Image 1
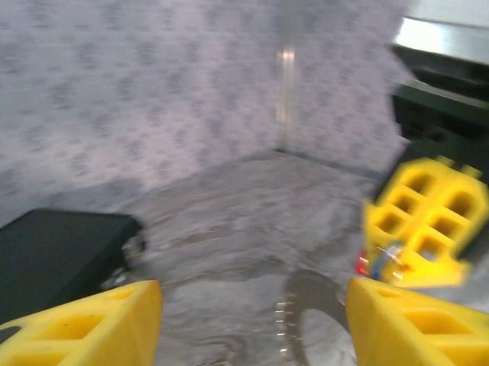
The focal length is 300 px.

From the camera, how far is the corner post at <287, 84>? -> The camera is separated from the corner post at <287, 84> by 90.2 cm.
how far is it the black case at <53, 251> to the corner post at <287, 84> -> The distance separating the black case at <53, 251> and the corner post at <287, 84> is roughly 74.6 cm.
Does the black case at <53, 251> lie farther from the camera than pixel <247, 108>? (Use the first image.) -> No.
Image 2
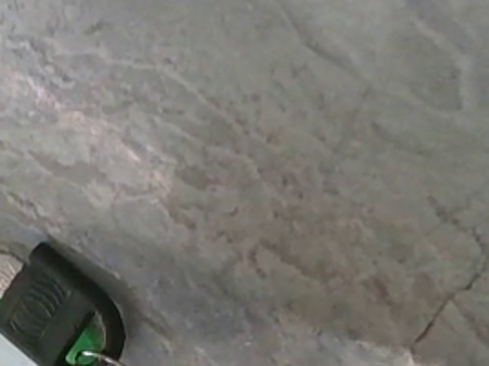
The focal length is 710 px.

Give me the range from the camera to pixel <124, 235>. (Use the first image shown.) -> Pixel <124, 235> appears at a camera distance of 41.5 cm.
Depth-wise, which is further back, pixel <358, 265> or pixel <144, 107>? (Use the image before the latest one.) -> Comparing pixel <144, 107> and pixel <358, 265>, the more distant object is pixel <144, 107>.
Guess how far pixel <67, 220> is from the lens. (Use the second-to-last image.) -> The depth of pixel <67, 220> is 44.7 cm.
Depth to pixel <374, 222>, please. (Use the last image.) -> From where the picture was taken, pixel <374, 222> is about 10.5 cm away.
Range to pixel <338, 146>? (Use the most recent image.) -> Looking through the camera, pixel <338, 146> is about 10.3 cm away.
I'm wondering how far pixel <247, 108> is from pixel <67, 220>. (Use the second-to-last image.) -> Going straight from pixel <67, 220> to pixel <247, 108> covers 55.7 cm.
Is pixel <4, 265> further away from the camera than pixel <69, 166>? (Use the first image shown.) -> No.
